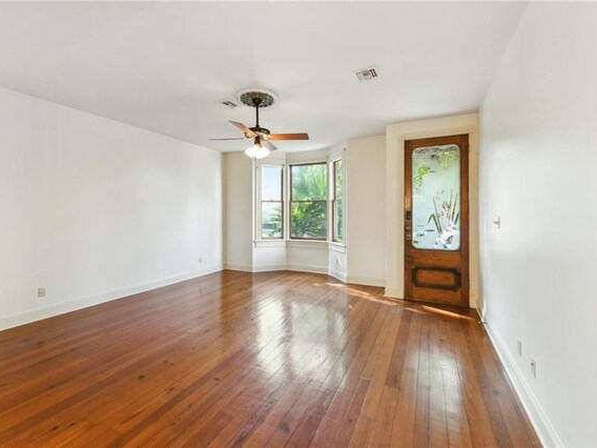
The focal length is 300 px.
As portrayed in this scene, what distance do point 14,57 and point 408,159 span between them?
4.76 meters

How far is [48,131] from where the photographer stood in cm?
379

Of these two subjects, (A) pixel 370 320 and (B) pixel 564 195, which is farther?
(A) pixel 370 320

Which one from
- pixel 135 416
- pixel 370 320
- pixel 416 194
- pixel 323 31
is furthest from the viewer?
pixel 416 194

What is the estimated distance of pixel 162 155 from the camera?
5458 millimetres

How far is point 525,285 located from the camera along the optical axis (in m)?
2.18

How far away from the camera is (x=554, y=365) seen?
1680 mm

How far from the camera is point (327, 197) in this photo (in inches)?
260

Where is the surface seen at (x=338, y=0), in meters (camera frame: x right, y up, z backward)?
(0.27, 1.49, -1.99)

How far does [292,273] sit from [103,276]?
3.60m

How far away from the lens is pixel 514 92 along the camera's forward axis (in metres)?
2.42

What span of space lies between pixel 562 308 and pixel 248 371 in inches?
86.5

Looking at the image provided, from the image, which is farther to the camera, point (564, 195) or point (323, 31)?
point (323, 31)

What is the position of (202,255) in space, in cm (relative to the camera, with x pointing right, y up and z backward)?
(-212, -68, -649)

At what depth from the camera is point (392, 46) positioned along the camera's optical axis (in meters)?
2.55

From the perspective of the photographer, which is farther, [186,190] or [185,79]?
[186,190]

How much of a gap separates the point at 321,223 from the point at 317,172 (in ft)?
3.76

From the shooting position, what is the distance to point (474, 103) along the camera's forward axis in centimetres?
391

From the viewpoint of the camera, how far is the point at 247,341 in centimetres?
314

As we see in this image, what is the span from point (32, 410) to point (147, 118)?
12.5 feet

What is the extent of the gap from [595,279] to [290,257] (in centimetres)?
602

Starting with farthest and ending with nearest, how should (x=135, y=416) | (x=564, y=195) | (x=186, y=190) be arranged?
(x=186, y=190), (x=135, y=416), (x=564, y=195)

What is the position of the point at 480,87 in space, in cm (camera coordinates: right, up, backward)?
(205, 154, -342)
